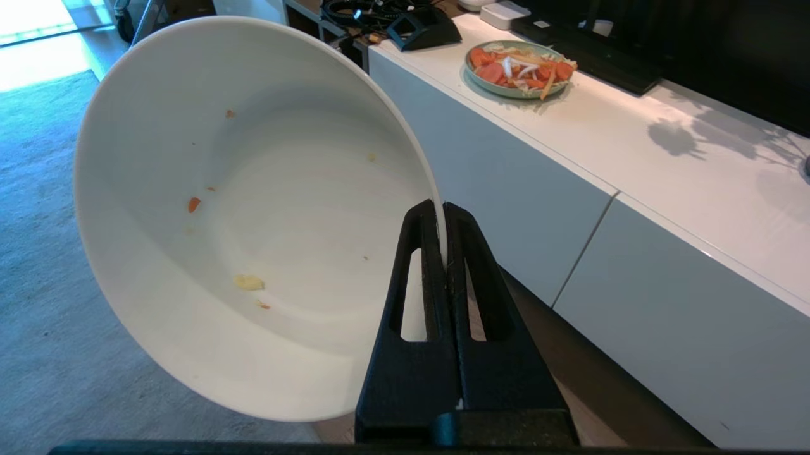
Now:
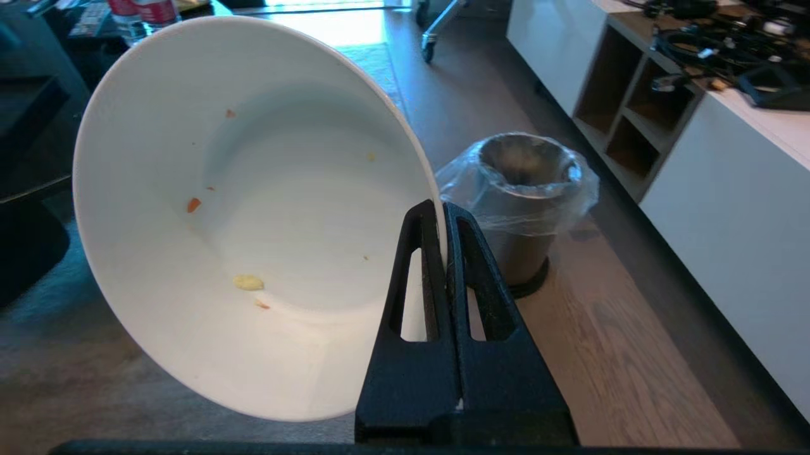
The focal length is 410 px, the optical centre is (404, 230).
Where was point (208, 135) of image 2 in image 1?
moved
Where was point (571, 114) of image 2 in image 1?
hidden
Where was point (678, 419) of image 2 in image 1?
out of view
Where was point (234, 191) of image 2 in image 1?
moved
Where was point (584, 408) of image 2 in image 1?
out of view
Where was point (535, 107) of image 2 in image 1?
hidden
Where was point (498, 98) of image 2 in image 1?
hidden
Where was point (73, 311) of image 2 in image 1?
out of view
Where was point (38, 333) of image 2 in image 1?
out of view
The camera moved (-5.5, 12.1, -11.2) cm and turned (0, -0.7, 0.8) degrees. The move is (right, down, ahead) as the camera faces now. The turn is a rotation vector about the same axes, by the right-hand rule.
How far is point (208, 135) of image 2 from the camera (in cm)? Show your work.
Same point in image 1: it moved, so can't triangulate
Depth ≈ 15.4 cm
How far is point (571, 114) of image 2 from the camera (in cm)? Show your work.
Same point in image 1: hidden, so can't triangulate
Depth ≈ 124.7 cm
